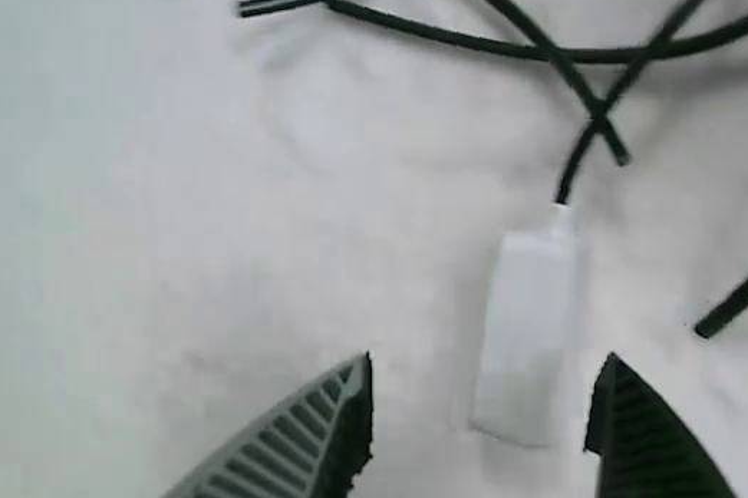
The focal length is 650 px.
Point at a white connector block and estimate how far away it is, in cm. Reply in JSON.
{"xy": [529, 329], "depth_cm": 16.7}
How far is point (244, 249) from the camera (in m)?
0.212
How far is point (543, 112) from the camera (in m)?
0.174
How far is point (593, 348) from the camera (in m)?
0.171
